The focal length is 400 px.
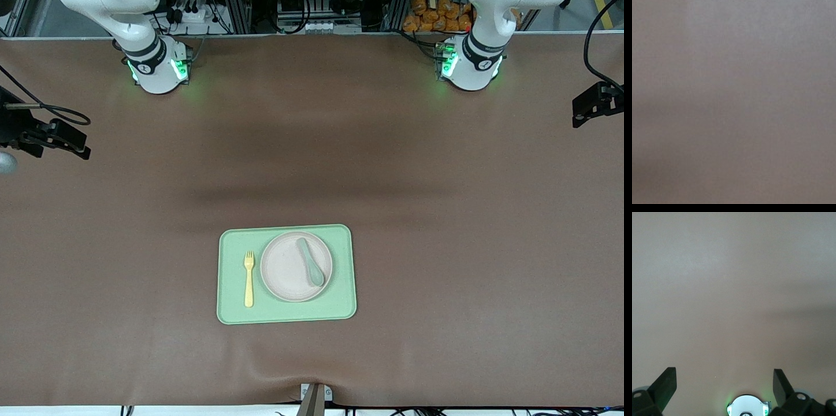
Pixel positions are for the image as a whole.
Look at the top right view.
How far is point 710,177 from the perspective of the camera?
0.609 m

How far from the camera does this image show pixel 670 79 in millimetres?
584

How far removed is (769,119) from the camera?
23.65 inches

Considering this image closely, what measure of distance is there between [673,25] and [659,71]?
0.068 meters

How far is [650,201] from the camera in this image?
60.8 centimetres

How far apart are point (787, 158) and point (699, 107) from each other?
152mm

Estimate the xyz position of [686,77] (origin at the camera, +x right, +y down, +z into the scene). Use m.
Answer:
(-0.070, -0.036, 0.585)

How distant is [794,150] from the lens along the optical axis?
610mm

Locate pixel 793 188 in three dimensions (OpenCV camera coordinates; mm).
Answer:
(88, 132, 618)

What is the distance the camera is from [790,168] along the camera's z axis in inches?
24.14

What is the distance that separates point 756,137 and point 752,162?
0.039 metres

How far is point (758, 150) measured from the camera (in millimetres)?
607

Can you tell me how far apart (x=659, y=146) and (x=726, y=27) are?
7.94 inches

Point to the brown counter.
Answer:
[782, 77]

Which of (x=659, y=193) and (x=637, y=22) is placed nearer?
(x=637, y=22)

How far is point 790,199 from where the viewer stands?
2.035 feet
